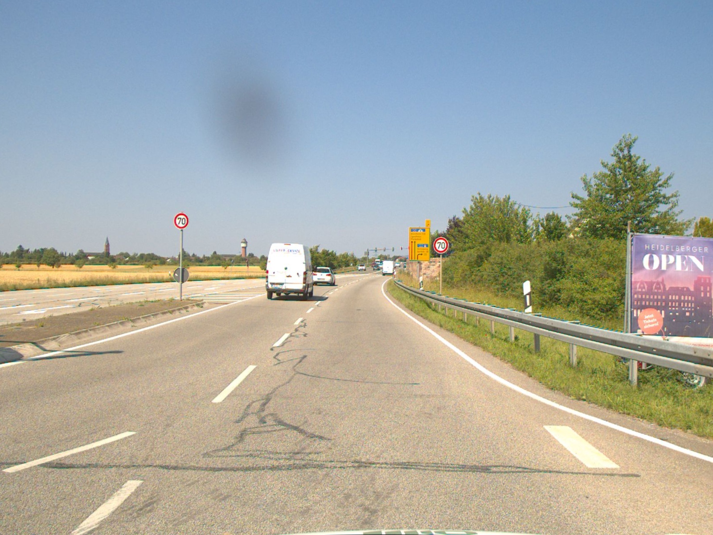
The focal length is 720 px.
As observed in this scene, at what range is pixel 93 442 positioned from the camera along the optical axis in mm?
6460

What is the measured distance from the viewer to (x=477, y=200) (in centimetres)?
4835

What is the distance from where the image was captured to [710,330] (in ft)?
36.2

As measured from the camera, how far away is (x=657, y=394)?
873cm

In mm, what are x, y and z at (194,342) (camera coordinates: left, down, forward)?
(3295, 1447, 14732)

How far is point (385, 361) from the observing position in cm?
1217

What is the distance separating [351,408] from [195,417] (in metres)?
1.69

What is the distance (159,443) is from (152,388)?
288 centimetres

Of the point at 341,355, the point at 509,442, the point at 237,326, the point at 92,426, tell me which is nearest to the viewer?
the point at 509,442

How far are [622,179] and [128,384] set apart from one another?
2364 cm

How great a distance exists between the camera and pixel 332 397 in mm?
8664

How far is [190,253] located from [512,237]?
18633 mm

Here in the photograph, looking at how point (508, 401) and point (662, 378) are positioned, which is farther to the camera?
point (662, 378)

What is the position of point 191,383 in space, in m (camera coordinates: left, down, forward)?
(2.16, 1.45, 9.50)

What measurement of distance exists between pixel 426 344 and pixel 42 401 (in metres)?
8.57

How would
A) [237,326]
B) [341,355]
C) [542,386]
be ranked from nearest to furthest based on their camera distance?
1. [542,386]
2. [341,355]
3. [237,326]

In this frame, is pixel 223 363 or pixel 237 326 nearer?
pixel 223 363

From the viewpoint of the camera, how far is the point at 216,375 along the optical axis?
10.4m

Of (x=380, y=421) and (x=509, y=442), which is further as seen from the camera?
(x=380, y=421)

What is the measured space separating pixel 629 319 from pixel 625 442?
16.1 feet

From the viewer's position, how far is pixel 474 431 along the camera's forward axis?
686 cm

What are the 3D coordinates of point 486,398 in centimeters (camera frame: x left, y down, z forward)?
(-157, 151, 865)

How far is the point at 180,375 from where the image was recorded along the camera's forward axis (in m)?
10.3
